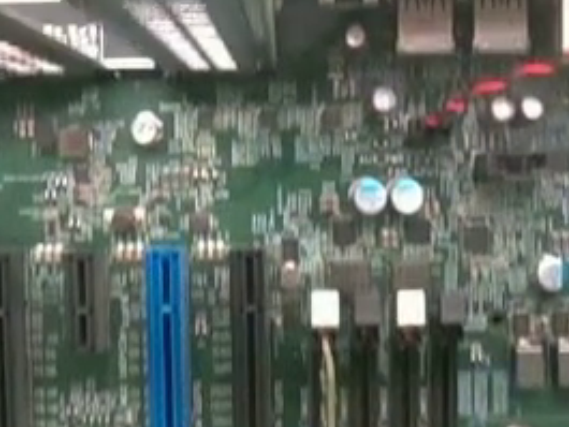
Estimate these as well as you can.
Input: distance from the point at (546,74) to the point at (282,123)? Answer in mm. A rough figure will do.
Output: 68 millimetres
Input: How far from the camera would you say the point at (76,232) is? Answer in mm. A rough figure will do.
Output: 214 millimetres
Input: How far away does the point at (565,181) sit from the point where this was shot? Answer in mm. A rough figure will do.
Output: 212 millimetres
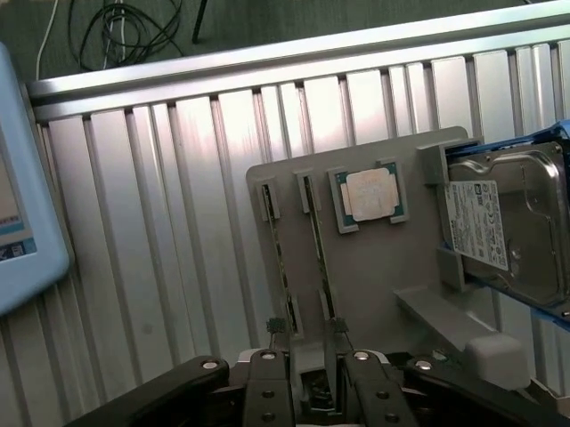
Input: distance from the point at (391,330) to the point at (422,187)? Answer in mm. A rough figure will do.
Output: 136 millimetres
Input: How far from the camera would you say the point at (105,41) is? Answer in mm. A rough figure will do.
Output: 1138 millimetres
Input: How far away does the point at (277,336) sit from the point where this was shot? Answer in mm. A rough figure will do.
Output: 126 millimetres
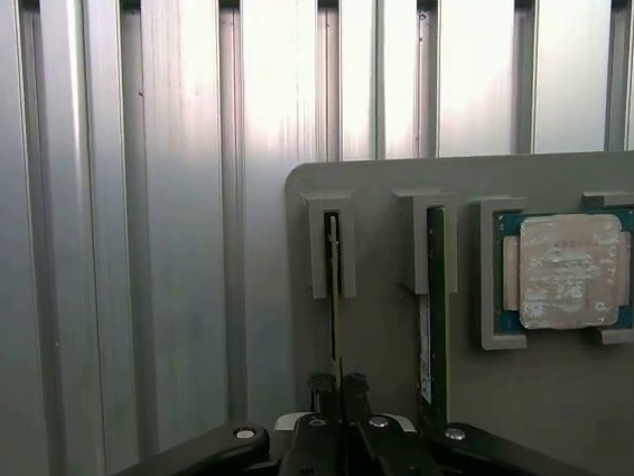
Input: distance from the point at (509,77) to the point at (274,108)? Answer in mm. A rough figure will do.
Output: 95 millimetres
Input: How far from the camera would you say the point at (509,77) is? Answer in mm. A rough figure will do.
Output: 179 millimetres
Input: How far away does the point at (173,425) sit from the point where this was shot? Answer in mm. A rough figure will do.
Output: 182 millimetres
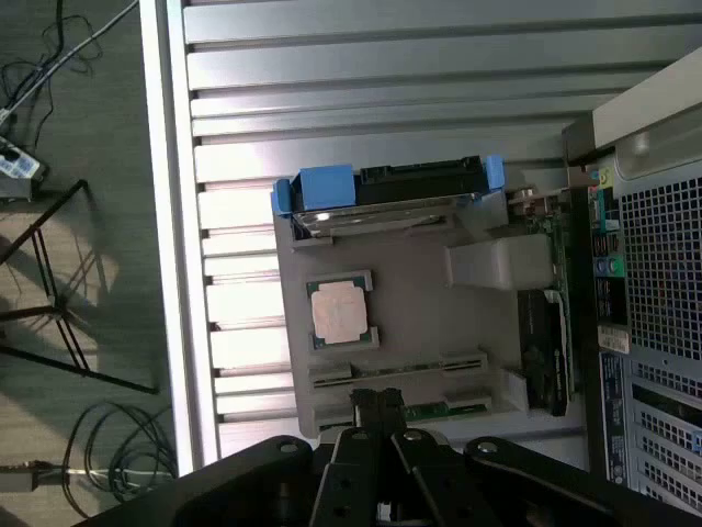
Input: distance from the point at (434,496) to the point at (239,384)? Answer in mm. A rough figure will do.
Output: 312 millimetres
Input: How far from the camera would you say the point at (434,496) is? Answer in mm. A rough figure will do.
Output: 79 millimetres
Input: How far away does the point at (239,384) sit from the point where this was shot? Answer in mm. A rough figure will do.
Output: 366 millimetres
